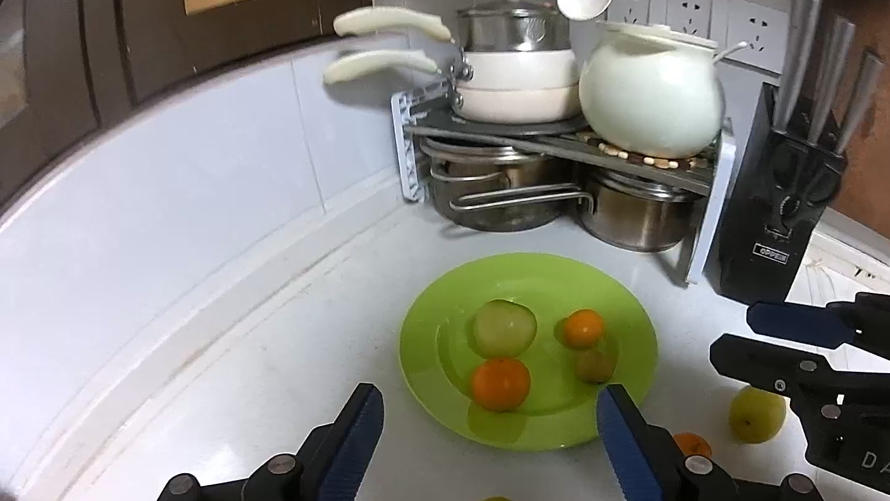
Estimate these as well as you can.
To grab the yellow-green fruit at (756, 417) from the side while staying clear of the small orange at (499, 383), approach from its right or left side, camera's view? right
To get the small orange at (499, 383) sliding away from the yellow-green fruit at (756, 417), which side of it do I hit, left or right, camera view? right
